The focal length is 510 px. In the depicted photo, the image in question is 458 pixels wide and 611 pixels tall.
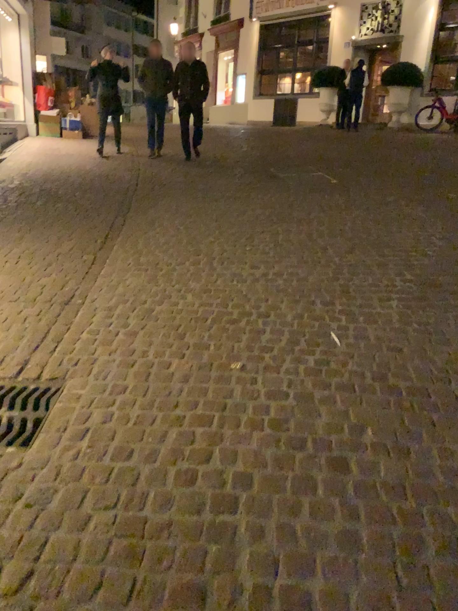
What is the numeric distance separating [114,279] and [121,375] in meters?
1.27

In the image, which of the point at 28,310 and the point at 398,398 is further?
the point at 28,310

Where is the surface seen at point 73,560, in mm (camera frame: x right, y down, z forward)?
(-463, 787, 1521)

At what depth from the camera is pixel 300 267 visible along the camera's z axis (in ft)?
12.7

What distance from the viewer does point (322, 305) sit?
3.24 meters

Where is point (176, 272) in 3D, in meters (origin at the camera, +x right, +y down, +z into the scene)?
(-0.38, -0.20, 3.77)

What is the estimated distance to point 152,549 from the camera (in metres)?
1.57

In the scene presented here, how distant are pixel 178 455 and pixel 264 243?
271cm

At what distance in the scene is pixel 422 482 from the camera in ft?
5.98

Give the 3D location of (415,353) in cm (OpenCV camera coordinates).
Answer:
(99, 29, 267)

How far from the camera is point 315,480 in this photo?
1842mm

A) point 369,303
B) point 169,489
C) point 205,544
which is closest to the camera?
point 205,544

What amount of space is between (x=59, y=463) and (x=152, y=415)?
0.43m

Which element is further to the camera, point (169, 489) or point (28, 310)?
point (28, 310)

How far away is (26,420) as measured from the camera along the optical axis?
2.23 m

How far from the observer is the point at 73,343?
2799 millimetres

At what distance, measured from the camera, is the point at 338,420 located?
2.16 metres

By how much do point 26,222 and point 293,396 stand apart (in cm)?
343

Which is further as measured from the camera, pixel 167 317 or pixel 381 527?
pixel 167 317

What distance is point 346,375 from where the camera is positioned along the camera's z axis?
8.16 feet

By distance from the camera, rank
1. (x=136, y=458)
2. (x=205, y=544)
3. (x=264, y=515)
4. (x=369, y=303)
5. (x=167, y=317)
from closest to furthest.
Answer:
(x=205, y=544) → (x=264, y=515) → (x=136, y=458) → (x=167, y=317) → (x=369, y=303)

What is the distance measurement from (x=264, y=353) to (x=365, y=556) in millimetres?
1260

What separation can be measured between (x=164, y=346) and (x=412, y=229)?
2983 millimetres
